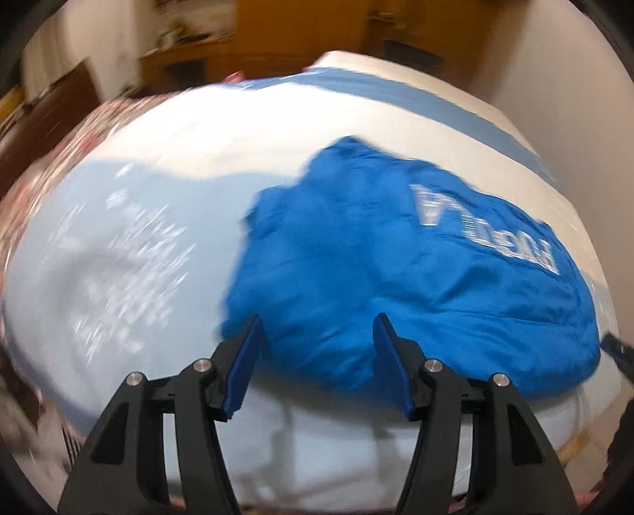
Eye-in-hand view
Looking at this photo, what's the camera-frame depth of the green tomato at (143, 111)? can't see any green tomato
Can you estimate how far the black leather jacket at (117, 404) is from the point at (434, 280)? can't see any black leather jacket
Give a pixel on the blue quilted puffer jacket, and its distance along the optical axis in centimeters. (396, 285), 17.6 centimeters
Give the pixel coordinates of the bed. (119, 254)
